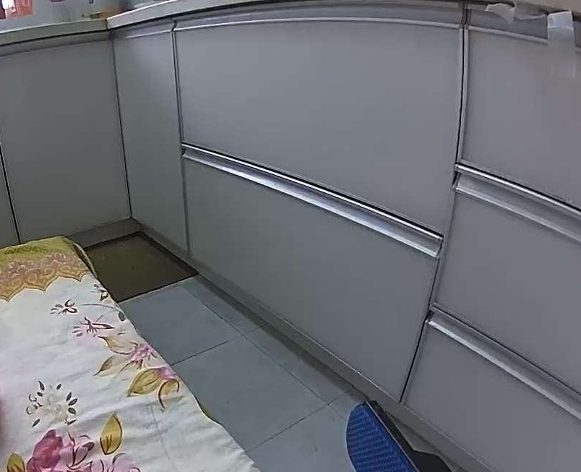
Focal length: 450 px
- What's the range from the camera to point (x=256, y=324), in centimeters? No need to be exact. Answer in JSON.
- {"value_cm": 111}
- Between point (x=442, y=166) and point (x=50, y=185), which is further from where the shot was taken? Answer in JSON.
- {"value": "point (x=50, y=185)"}
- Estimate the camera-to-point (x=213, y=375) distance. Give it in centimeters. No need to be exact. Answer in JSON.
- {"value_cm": 93}
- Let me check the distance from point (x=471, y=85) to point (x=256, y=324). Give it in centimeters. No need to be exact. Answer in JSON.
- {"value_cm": 79}
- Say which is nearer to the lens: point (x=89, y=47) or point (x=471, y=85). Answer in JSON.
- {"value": "point (x=471, y=85)"}
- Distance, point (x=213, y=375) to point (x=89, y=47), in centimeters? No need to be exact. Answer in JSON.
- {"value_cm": 104}
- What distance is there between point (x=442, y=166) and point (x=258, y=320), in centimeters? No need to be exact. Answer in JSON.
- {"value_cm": 68}
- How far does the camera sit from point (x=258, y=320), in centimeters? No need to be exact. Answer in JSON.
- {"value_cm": 113}
